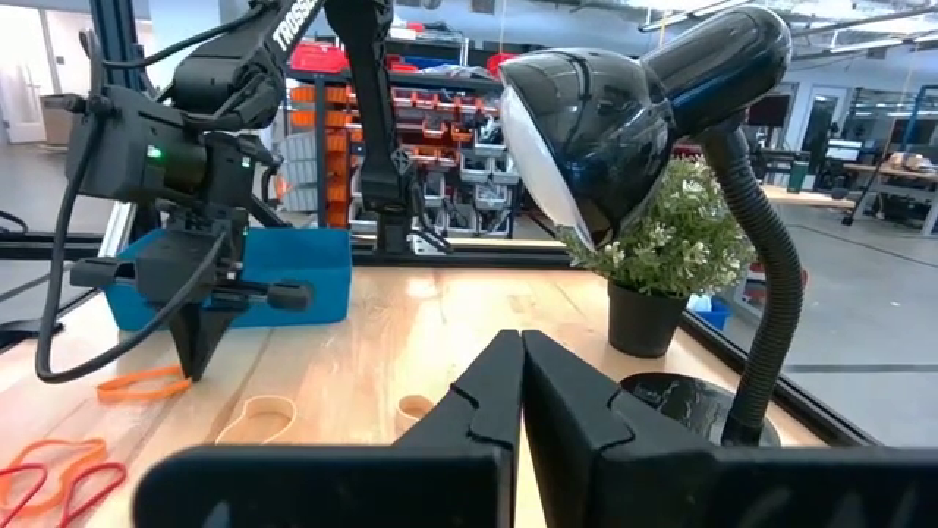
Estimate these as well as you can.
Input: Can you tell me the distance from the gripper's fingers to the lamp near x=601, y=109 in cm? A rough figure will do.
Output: 19
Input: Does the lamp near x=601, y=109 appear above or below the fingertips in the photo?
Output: above
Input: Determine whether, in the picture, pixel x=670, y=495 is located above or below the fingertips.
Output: below
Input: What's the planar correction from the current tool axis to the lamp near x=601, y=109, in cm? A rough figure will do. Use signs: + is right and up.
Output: (6, 5)
